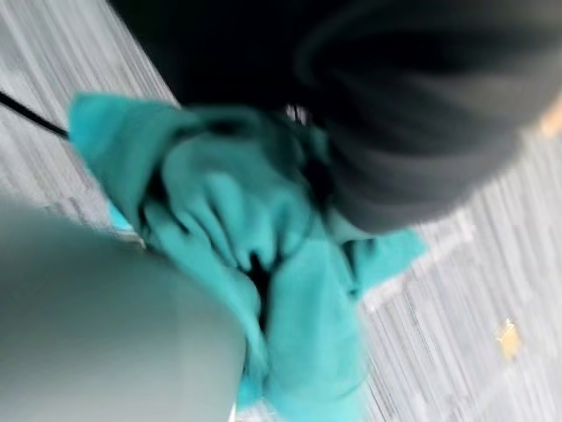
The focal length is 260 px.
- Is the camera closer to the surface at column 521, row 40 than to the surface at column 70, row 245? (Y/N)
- Y
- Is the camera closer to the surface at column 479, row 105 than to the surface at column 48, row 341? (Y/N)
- N
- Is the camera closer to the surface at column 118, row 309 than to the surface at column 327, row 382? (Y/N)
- Y
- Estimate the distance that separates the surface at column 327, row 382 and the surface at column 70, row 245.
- The direct distance between the surface at column 327, row 382 and the surface at column 70, row 245 works out to 12.0 centimeters.
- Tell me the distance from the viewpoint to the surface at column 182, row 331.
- The surface at column 182, row 331 has a depth from the camera of 7.1 centimeters.
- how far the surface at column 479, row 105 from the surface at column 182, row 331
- Taking depth into account, the surface at column 479, row 105 and the surface at column 182, row 331 are 11.0 centimeters apart.
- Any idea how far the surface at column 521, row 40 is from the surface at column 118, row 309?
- Taking depth into account, the surface at column 521, row 40 and the surface at column 118, row 309 are 12.2 centimeters apart.
